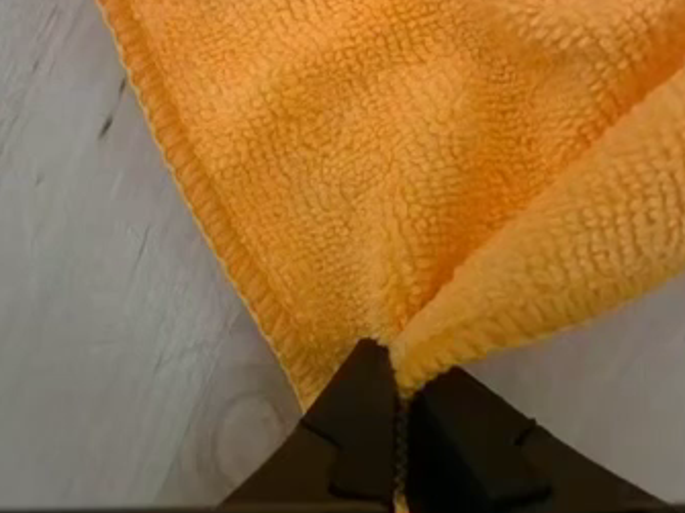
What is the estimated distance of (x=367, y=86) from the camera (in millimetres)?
109

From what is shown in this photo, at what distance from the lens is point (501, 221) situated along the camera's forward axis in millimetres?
108

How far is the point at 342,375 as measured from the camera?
0.299ft

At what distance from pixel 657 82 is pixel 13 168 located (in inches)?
4.23

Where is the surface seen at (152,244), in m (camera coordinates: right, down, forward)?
(-0.032, -0.002, 0.110)

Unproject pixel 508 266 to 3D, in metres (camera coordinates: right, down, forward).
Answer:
(0.025, 0.002, 0.101)

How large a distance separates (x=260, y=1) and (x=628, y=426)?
9.2 centimetres

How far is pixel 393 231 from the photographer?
4.16 inches

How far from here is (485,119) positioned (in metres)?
0.108

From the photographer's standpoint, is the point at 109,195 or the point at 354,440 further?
the point at 109,195

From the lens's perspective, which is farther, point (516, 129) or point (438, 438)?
point (516, 129)

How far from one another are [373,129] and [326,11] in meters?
0.021

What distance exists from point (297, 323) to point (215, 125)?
35 millimetres

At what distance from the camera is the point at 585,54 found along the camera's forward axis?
106 millimetres

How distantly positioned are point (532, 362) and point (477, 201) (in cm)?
2.8

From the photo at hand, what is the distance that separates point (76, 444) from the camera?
4.22 inches

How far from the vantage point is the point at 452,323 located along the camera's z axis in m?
0.099

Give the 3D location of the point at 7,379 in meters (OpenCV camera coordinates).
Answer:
(-0.056, 0.020, 0.108)

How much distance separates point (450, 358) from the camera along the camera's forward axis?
0.318 ft

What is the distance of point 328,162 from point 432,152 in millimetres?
17
